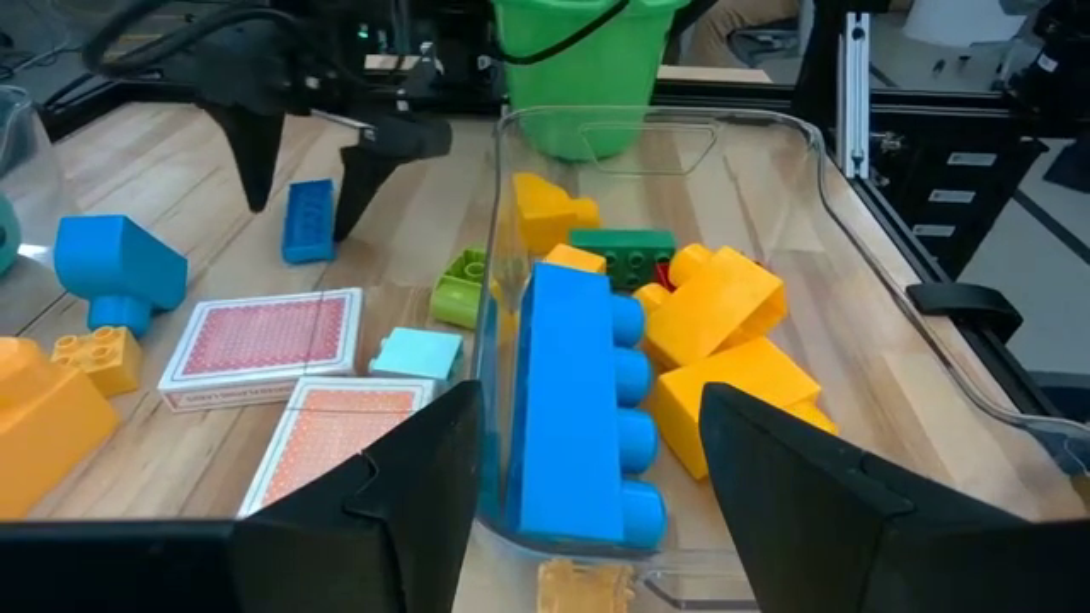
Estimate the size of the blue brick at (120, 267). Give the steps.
Physical size: about 5.8 cm
Opposite edges: (112, 324), (127, 218)
Size in the image = sqrt((127 - 112)^2 + (324 - 218)^2) = 107 px
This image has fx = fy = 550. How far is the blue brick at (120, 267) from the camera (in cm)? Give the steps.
Depth = focal length * physical size / size in the image = 550 * 5.8 / 107 = 29.8 cm
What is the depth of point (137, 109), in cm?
57.4
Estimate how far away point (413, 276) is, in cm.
36.1
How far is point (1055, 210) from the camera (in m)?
2.146
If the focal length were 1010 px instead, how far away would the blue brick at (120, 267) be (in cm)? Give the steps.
Depth = focal length * physical size / size in the image = 1010 * 5.8 / 107 = 54.7 cm
